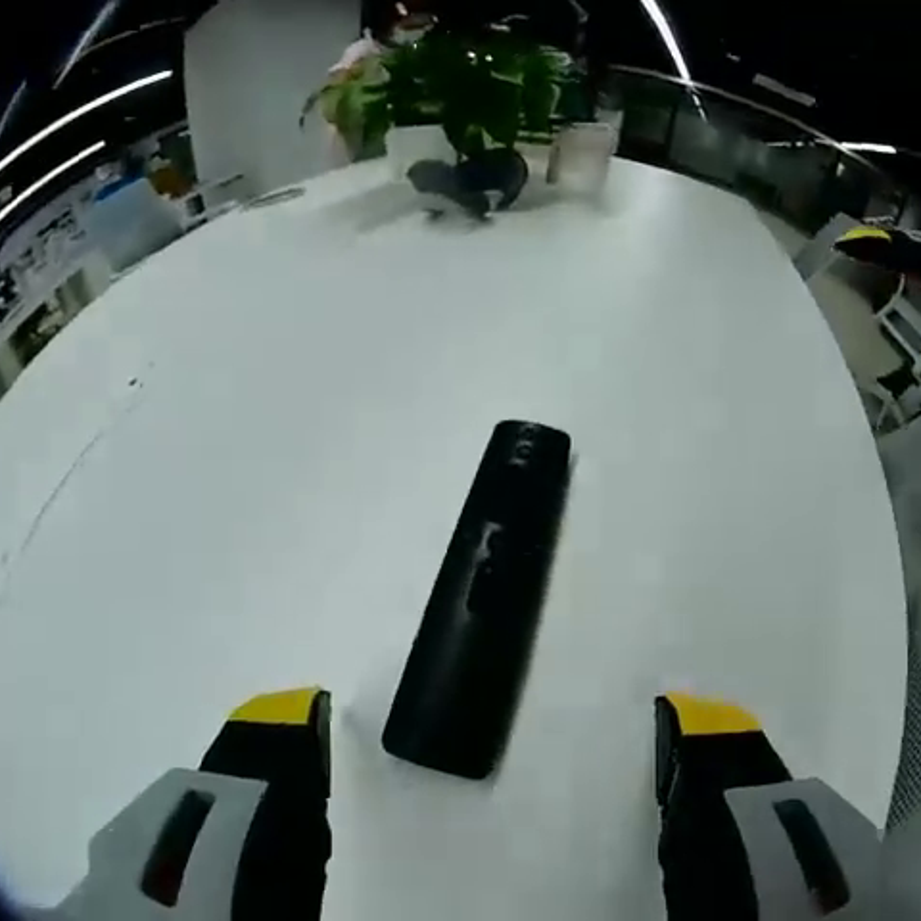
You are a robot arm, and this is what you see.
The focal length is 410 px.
Question: Exceeds 74 mm in width: the remote @ (484, 595)?
A) Yes
B) No
Answer: B

Question: Between the remote @ (484, 595) and the white table @ (210, 480), which is further from where the shot was taken?
A) the white table
B) the remote
Answer: A

